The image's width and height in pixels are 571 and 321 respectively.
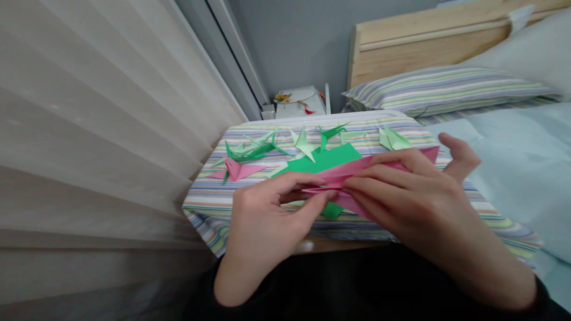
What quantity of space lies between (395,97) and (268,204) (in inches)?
28.01

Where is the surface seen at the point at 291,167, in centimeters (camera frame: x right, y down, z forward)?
(1.3, 1.8, 30.3)

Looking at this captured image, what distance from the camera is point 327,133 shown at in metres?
0.335

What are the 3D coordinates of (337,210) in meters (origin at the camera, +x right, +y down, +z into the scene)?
(0.075, 0.095, 0.208)

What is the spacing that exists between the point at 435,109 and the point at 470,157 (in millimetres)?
709

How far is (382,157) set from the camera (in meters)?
0.139

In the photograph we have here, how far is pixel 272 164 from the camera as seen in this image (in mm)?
319

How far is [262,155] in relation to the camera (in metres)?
0.347

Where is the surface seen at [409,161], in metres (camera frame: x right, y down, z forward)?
(0.106, 0.001, 0.120)

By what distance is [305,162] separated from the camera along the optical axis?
305mm

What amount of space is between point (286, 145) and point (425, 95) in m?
0.629

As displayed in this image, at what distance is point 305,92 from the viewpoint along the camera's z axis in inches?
34.95

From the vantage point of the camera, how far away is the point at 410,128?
321 millimetres

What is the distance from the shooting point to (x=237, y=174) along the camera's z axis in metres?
0.317

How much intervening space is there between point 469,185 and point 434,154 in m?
0.160

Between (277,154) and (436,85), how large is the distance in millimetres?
732

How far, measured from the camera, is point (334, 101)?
3.591 ft
